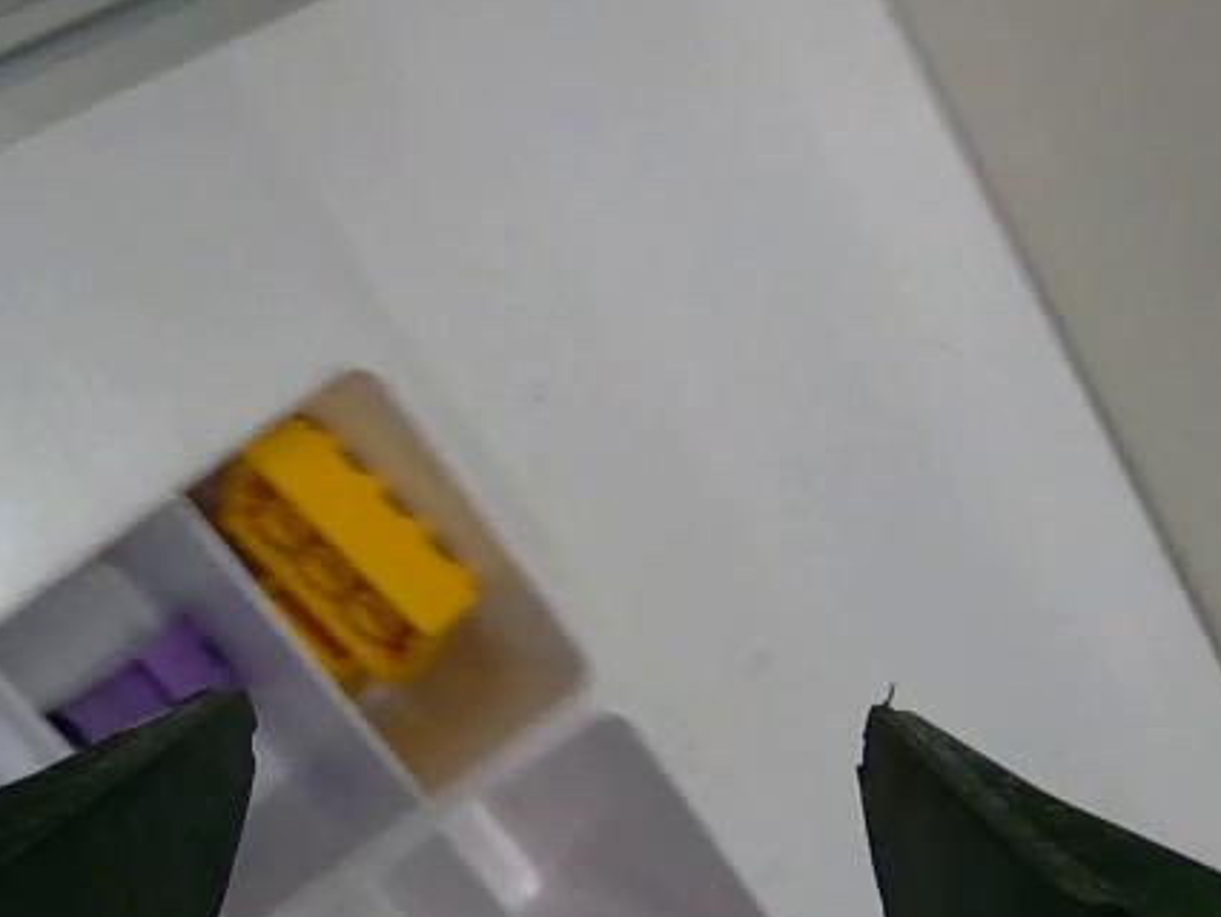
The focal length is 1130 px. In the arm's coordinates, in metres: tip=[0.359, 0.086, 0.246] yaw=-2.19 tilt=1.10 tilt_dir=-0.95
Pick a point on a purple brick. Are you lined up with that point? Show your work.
Purple brick: at (144, 686)
Spot straight below the gripper: (168, 729)
Error right in the picture ≈ -0.020 m
Error up in the picture ≈ 0.010 m
Picture right, in the arm's axes = (cos(yaw), sin(yaw)) = (cos(-2.19), sin(-2.19)) = (-0.580, -0.814)
Picture up, in the arm's axes = (-sin(yaw), cos(yaw)) = (0.814, -0.580)
Move = error right * picture right + error up * picture up = -0.020 * (-0.580, -0.814) + 0.010 * (0.814, -0.580) = (0.020, 0.010) m
Goal = tip + move = (0.359, 0.086) + (0.020, 0.010) = (0.379, 0.096) m
Distance to move = sqrt(0.020^2 + 0.010^2) = 0.022 m
Lined up (within 0.02 m)? 0.022 >= 0.02, so no
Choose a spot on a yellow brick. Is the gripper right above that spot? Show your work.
Yellow brick: at (345, 551)
Spot straight below the gripper: (168, 729)
Error right in the picture ≈ 0.015 m
Error up in the picture ≈ 0.041 m
Picture right, in the arm's axes = (cos(yaw), sin(yaw)) = (cos(-2.19), sin(-2.19)) = (-0.580, -0.814)
Picture up, in the arm's axes = (-sin(yaw), cos(yaw)) = (0.814, -0.580)
Move = error right * picture right + error up * picture up = 0.015 * (-0.580, -0.814) + 0.041 * (0.814, -0.580) = (0.025, -0.036) m
Goal = tip + move = (0.359, 0.086) + (0.025, -0.036) = (0.384, 0.050) m
Distance to move = sqrt(0.025^2 + (-0.036)^2) = 0.044 m
Lined up (within 0.02 m)? 0.044 >= 0.02, so no
